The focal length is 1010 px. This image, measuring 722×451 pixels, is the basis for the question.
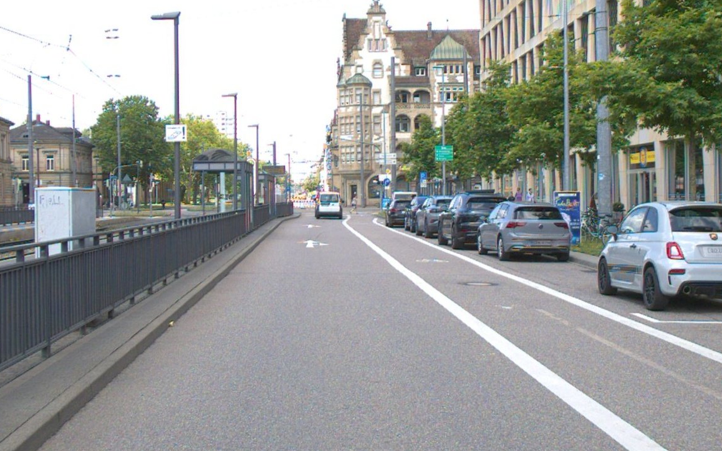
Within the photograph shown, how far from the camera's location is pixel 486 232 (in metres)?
27.6

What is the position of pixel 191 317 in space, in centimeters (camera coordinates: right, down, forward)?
(-216, 112, 1283)

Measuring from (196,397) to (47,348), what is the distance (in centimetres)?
163

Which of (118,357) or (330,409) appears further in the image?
(118,357)

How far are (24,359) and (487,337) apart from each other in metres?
5.29

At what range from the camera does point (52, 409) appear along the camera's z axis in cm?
673

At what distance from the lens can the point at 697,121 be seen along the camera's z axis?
23908 millimetres

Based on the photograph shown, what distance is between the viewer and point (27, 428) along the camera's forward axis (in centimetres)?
615

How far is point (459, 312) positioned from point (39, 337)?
22.3 feet

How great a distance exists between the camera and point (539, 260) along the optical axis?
25.9 m

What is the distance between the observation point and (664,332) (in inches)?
470

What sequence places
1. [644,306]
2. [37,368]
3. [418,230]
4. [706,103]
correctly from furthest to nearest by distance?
[418,230], [706,103], [644,306], [37,368]

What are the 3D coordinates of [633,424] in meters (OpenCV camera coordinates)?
(1.88, 1.31, 7.03)

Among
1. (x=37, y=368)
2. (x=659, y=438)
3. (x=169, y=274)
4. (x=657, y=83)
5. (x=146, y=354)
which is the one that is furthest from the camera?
(x=657, y=83)

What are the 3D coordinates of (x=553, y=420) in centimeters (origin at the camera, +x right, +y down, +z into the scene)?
(135, 131, 716)

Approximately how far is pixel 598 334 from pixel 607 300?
4051 mm

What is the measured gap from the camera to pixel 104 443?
6078 mm

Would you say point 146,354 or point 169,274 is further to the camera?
point 169,274

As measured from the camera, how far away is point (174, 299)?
45.7 ft

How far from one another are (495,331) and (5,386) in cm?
610

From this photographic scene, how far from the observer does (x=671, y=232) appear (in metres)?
14.3

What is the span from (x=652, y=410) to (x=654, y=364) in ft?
7.35

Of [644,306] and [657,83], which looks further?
[657,83]
